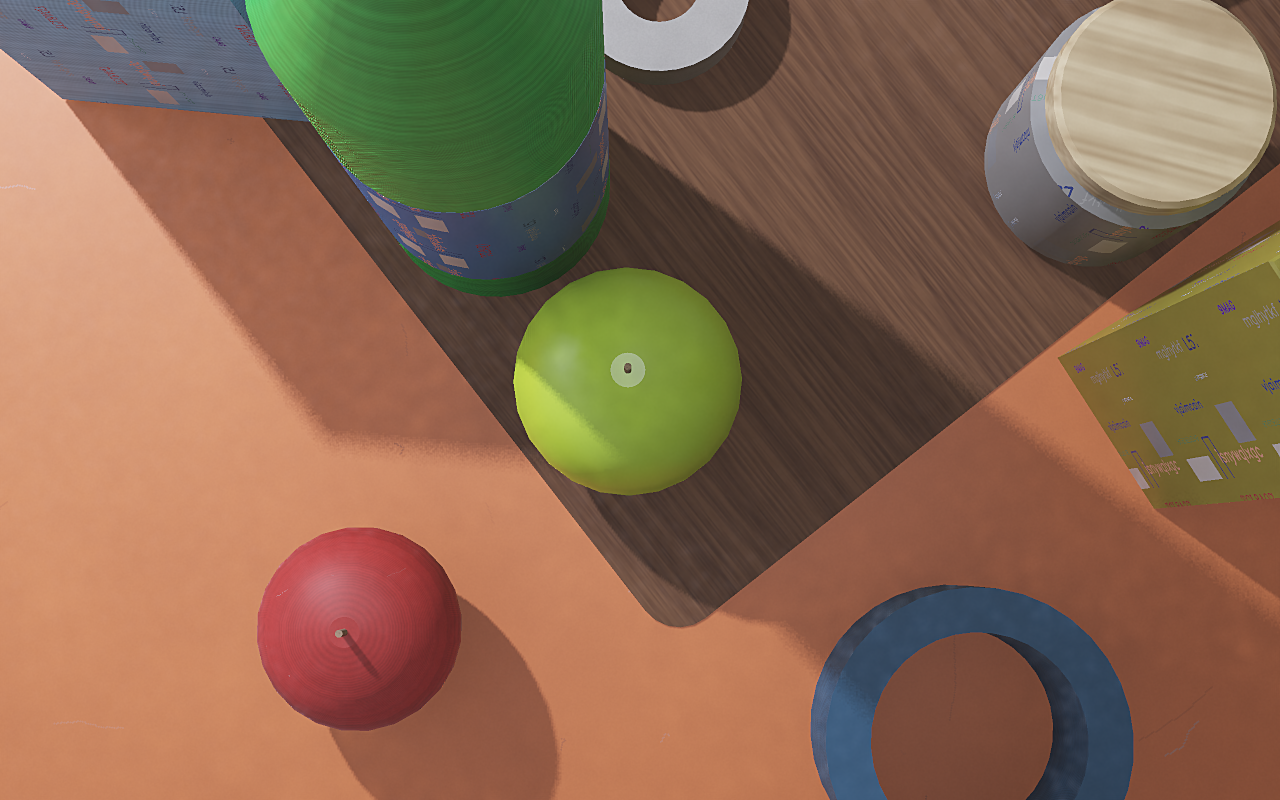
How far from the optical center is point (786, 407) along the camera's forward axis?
24.63 inches

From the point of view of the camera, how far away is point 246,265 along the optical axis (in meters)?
0.630

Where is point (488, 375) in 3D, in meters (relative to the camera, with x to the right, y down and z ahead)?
(-0.058, -0.009, 0.626)

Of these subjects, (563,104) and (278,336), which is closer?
(563,104)

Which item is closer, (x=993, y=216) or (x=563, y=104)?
(x=563, y=104)

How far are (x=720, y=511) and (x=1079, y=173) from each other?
0.183 meters

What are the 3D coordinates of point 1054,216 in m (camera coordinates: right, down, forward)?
(0.147, -0.065, 0.580)

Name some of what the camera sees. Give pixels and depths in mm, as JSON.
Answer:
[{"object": "jar", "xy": [1130, 129], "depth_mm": 537}]

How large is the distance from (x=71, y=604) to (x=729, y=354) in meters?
0.267

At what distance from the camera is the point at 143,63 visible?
57.3 centimetres

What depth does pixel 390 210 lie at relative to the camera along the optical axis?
1.634 feet

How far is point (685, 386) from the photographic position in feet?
1.818

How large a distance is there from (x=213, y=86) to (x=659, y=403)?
0.204m

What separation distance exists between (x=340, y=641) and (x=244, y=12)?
208mm

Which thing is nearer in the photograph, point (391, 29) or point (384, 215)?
point (391, 29)

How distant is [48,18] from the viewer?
530mm

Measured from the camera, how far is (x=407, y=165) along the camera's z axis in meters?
0.418

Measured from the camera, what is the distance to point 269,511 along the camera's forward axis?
62.1 centimetres
